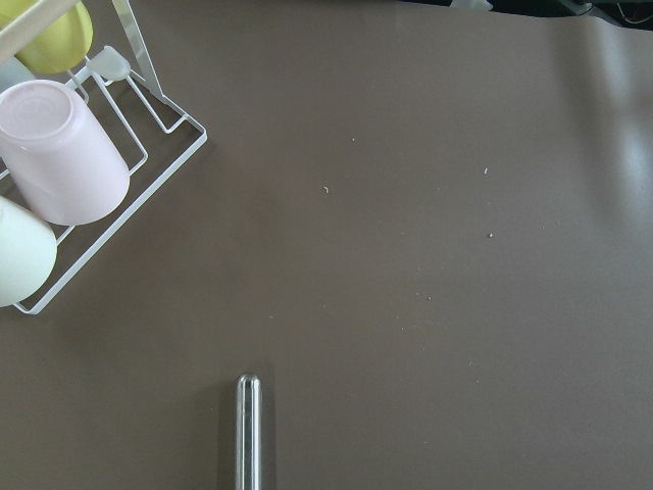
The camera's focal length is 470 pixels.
The range from the camera to the cup rack at (121, 227) is 44.0 cm.
The range from the camera to the surface at (209, 451) is 40.8 cm.
In this image, the depth of the surface at (599, 275) is roughly 50.5 cm.
Of the pair the surface at (70, 326) and the surface at (555, 192), the one farther out is the surface at (555, 192).
Looking through the camera, the surface at (153, 56) is about 48.4 cm away.
The surface at (545, 219) sits 51.0 cm from the camera.
From where the picture was taken, the surface at (172, 87) is about 48.0 cm away.
The surface at (70, 326) and the cup rack at (121, 227) are 9.7 cm apart.
